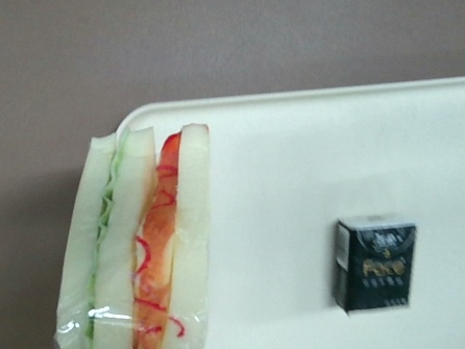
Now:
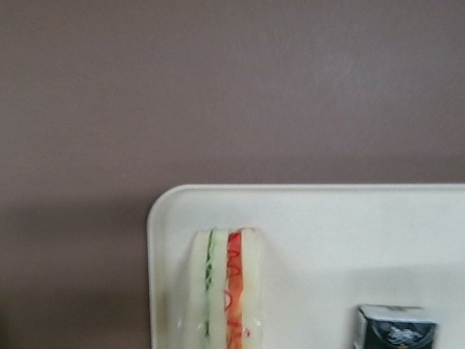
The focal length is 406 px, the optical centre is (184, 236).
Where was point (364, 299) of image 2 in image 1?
[341, 212]
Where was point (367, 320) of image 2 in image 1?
[350, 232]
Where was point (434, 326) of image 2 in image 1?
[414, 228]
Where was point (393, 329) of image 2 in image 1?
[377, 236]
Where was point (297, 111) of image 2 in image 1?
[260, 12]
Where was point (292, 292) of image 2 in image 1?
[271, 214]
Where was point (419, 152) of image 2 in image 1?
[386, 49]
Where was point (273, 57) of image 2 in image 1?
out of view
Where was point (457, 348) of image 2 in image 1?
[431, 250]
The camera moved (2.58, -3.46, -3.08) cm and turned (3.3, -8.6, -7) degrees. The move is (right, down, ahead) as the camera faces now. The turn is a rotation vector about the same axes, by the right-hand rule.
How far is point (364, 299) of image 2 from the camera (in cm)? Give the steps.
Same point in image 1: (341, 212)
Lens distortion: small
Corrected for the turn = (341, 212) rotated by (-3.3, 8.6, 7) degrees = (416, 259)
Shift in x = 416 - 364 = 52 px
Pixels from centre = 416 - 184 = 232 px
Depth = (focal length * move right - pixels from centre * move ahead) / shift = (406 * 2.58 - 232 * (-3.08)) / 52 = (1047.48 - (-714.56)) / 52 = 1762.04 / 52 = 33.9 cm
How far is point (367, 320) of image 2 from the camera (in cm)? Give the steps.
Same point in image 1: (350, 232)
Lens distortion: small
Corrected for the turn = (350, 232) rotated by (-3.3, 8.6, 7) degrees = (424, 282)
Shift in x = 424 - 367 = 57 px
Pixels from centre = 424 - 184 = 240 px
Depth = (focal length * move right - pixels from centre * move ahead) / shift = (406 * 2.58 - 240 * (-3.08)) / 57 = (1047.48 - (-739.2)) / 57 = 1786.68 / 57 = 31.3 cm
